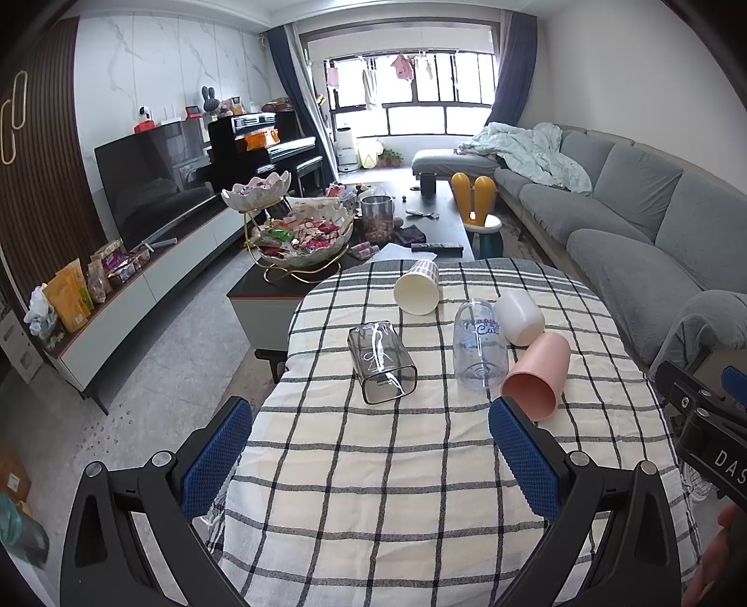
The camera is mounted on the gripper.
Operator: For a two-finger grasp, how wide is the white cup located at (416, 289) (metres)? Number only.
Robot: 0.072
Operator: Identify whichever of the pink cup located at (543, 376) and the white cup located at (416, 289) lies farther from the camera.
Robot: white cup
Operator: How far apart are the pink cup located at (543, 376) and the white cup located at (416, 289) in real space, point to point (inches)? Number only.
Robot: 9.6
